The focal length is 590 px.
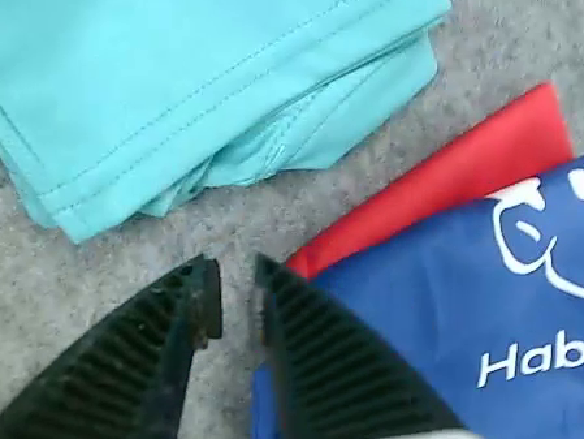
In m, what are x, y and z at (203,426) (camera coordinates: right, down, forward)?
(-0.035, 0.082, 0.239)

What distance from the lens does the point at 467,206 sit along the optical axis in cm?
21.7

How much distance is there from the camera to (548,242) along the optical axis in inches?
8.76

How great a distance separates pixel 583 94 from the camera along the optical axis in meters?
0.250

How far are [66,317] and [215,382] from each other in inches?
2.53

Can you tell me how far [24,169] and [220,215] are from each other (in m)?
0.070

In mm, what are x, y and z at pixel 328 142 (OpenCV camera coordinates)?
(12, -25, 191)

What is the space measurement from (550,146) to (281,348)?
6.95 inches

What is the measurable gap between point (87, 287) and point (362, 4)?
129 millimetres

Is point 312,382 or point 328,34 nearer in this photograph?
point 312,382

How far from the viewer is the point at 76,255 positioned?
196 mm

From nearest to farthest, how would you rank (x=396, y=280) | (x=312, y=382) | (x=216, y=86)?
(x=312, y=382), (x=216, y=86), (x=396, y=280)

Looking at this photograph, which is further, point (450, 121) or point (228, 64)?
point (450, 121)

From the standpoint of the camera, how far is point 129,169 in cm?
16.7

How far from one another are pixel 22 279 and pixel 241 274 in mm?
76

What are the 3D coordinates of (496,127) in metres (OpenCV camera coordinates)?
(0.078, -0.035, 0.230)

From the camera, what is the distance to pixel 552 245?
22.3 centimetres

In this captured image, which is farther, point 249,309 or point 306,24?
point 249,309

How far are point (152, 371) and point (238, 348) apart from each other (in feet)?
0.451

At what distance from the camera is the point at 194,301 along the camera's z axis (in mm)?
118

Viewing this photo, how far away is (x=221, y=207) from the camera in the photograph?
0.687 feet

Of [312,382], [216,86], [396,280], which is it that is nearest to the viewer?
[312,382]

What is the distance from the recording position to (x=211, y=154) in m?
0.172
